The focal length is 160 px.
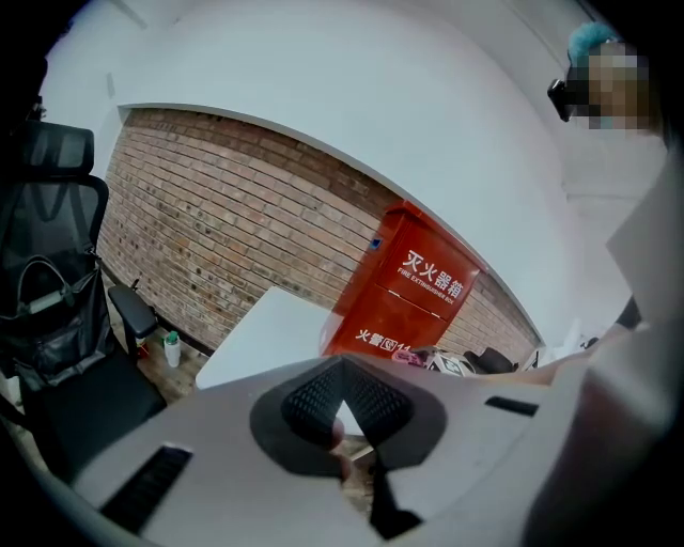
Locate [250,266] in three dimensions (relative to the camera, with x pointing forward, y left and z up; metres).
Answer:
(0.776, 0.469, 0.042)

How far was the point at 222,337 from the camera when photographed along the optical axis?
2.881 feet

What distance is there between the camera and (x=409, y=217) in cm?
36.9

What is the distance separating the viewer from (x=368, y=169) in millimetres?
603

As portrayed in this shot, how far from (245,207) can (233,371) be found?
718mm

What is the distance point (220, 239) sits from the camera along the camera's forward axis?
2.373 feet

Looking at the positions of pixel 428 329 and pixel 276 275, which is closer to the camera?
pixel 428 329

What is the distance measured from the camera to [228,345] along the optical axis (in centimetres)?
36.0

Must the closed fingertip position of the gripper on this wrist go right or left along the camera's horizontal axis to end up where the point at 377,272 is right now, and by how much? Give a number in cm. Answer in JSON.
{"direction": "right", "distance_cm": 8.4}

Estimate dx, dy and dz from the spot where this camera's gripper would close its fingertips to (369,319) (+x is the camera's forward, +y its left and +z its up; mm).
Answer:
(319, -69, -71)

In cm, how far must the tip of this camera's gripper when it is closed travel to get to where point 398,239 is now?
33.3

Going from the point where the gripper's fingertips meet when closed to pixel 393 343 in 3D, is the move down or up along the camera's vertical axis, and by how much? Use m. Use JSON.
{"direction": "down", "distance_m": 0.155}

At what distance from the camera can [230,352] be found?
0.35 metres

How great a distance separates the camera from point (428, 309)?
1.424 ft

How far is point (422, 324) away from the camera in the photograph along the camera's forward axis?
44.6cm

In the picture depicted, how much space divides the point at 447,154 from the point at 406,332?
82.1 cm

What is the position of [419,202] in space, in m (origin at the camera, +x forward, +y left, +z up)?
(0.641, -0.348, 0.321)

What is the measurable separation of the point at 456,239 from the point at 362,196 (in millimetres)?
504

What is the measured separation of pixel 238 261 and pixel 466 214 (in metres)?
1.19

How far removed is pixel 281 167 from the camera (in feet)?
2.19

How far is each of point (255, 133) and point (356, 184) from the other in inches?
23.03

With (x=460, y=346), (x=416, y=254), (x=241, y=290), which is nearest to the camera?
(x=416, y=254)

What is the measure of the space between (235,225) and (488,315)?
1866mm

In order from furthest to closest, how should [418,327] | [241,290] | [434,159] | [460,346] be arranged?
[460,346] → [241,290] → [434,159] → [418,327]

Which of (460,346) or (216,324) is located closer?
(216,324)

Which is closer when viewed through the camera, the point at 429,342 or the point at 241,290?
the point at 429,342

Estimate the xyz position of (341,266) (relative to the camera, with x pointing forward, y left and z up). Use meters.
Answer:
(0.820, -0.002, 0.041)
